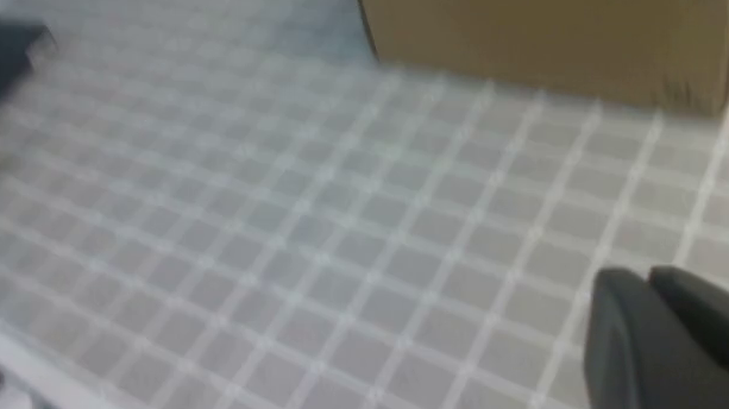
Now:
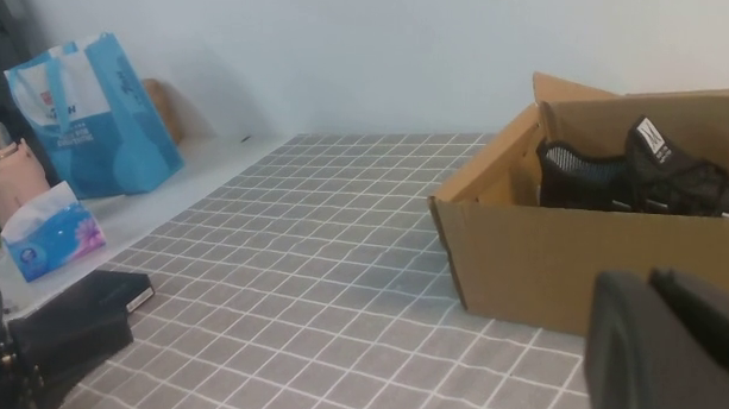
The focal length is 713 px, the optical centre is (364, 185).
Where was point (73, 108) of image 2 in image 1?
out of view
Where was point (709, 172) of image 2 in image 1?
out of view
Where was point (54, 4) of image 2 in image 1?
out of view
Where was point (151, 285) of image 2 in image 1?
[48, 36]
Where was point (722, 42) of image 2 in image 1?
out of view
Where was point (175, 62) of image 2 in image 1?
out of view
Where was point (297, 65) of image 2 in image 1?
out of view
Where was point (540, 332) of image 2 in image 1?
[446, 73]
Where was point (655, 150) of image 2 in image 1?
out of view
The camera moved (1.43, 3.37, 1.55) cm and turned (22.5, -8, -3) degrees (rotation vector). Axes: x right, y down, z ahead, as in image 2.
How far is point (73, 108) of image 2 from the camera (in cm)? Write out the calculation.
Match in image 1: out of view, so can't triangulate
Depth ≈ 128.1 cm
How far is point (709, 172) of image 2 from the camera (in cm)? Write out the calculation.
Match in image 1: out of view, so can't triangulate
Depth ≈ 62.2 cm
